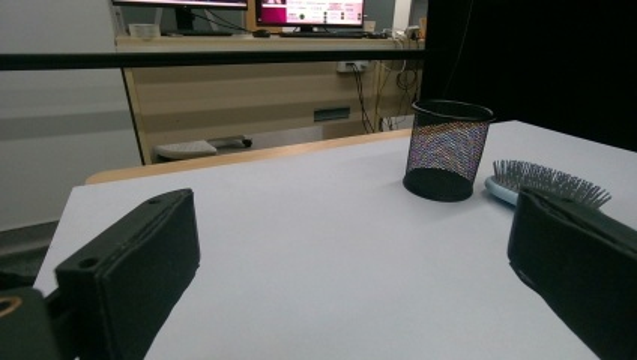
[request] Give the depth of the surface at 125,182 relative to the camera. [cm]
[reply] ~39.6 centimeters
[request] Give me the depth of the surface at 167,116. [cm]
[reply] ~134.9 centimeters
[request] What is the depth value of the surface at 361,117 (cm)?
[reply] ~177.5 centimeters
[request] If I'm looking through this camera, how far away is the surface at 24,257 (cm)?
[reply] ~123.5 centimeters
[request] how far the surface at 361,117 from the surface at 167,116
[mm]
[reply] ~961 millimeters
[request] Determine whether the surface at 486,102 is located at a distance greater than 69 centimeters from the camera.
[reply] yes
